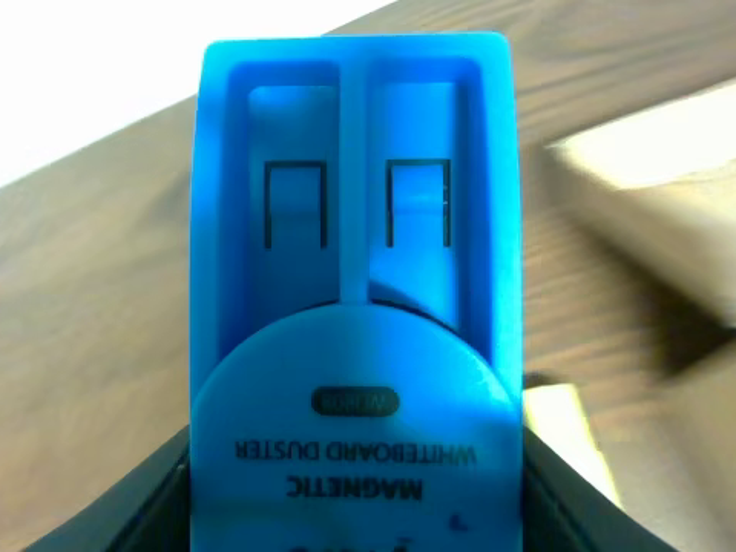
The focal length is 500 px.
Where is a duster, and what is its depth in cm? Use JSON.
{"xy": [358, 307], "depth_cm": 7.2}
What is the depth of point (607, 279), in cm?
28.1
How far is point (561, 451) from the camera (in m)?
0.24
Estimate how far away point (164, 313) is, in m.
0.32
